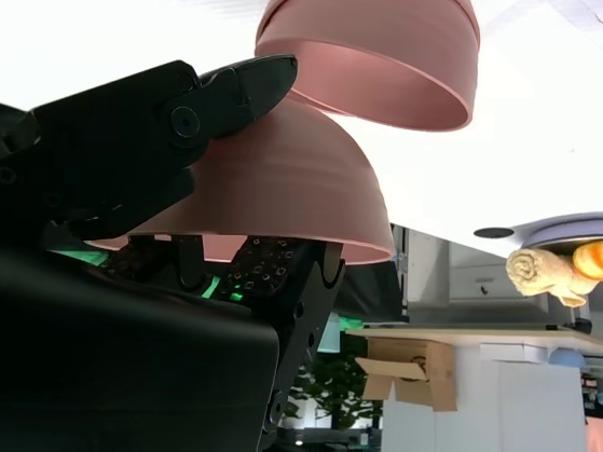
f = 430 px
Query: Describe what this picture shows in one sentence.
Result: A black robotic gripper holds a pink bowl beside another pink bowl over a white table, with a plate of food-like items to the right and a cardboard box in the background.
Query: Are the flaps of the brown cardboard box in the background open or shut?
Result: Open
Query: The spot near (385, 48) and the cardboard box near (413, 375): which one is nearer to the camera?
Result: spot near (385, 48)
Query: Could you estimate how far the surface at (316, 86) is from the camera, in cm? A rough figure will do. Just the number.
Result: 26
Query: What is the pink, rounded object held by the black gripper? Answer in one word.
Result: Bowl
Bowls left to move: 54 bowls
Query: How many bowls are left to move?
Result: 54 bowls
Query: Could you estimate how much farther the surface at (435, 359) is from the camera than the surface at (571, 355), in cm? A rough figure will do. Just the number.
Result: 34
